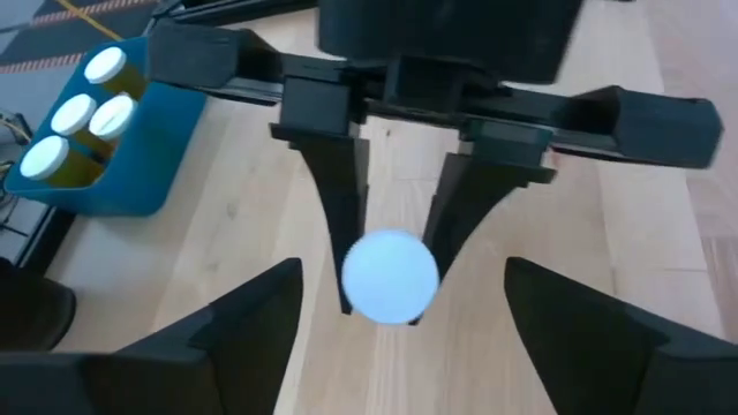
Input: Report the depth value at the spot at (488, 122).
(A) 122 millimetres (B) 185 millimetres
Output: A
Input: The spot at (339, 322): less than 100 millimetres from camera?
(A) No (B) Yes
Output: A
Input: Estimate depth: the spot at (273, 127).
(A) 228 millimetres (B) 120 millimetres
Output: B
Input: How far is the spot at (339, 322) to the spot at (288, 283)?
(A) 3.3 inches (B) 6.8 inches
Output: B
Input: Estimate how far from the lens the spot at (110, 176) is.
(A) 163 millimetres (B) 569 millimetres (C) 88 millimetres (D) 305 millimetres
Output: D
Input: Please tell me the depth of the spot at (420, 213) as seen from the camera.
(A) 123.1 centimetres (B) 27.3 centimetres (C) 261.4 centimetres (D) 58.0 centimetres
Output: B
